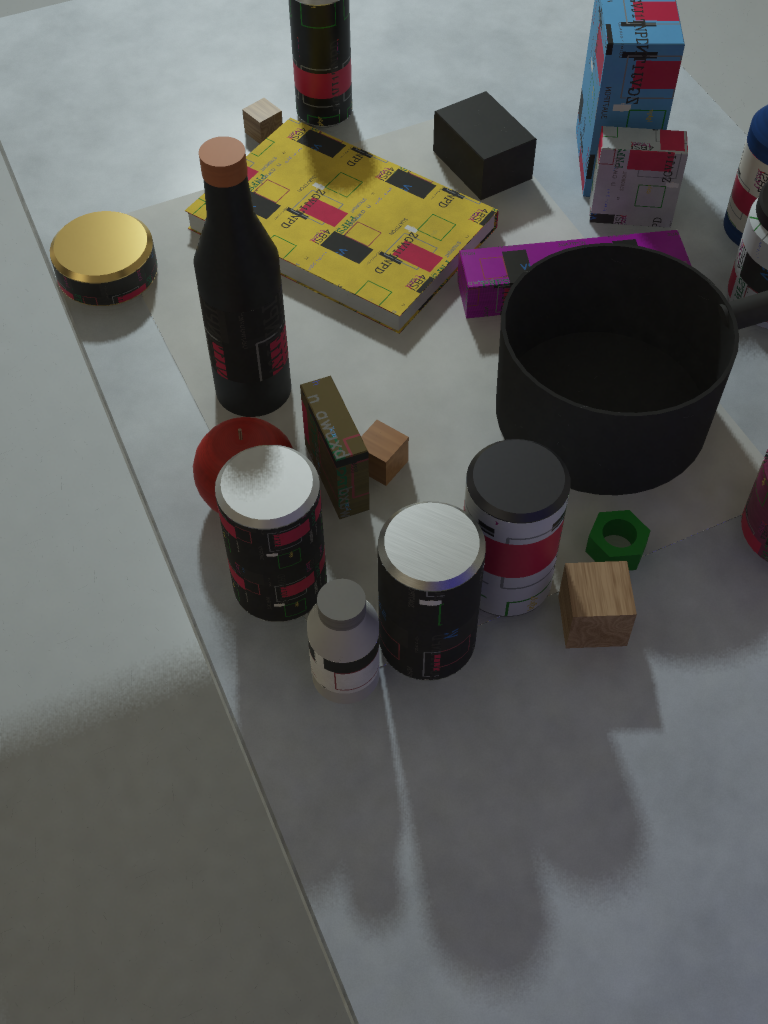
Calculate the distance from the box at (484, 145) to pixel (636, 43). (Unit: m)

0.158 metres.

The can at (429, 589) or the box at (484, 145): which one is nearer the camera?

The can.

Give me the depth of pixel (507, 343). (Unit: m)

0.900 metres.

In this picture, how far from the camera is pixel (724, 274)? (Unit: m)

1.074 metres.

Does the camera see pixel (547, 507) at a greater distance than pixel (520, 397)? Write 1 for yes and 0 for no.

0

